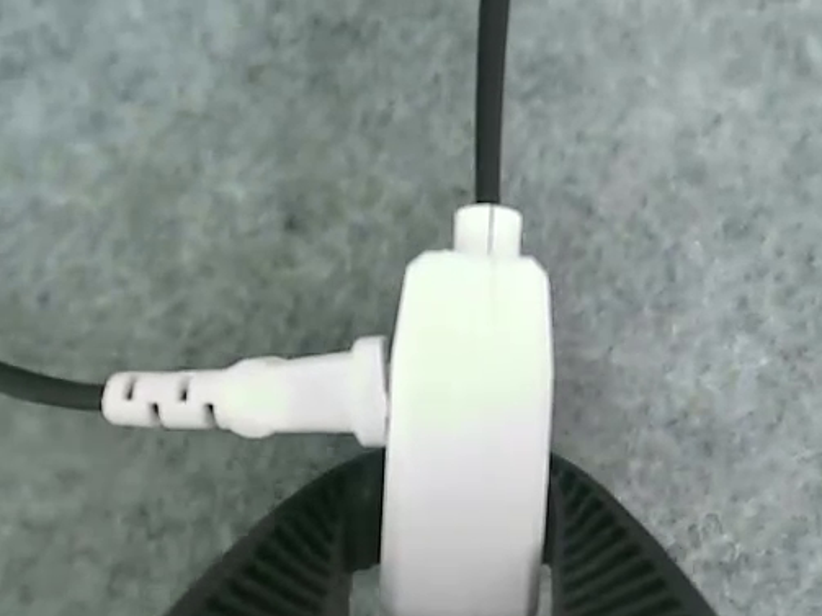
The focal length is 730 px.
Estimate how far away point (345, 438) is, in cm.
11.0
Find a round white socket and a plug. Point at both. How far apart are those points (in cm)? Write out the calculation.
Round white socket: at (469, 435), depth ≈ 9.4 cm
Plug: at (273, 392), depth ≈ 9.4 cm
Difference across the image ≈ 2.6 cm
Depth difference = 9.4 − 9.4 = 0.0 cm
Distance = √(difference across the image² + depth difference²) = √(2.6² + 0.0²) = 2.6 cm
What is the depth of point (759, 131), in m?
0.12
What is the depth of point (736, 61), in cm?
12.4
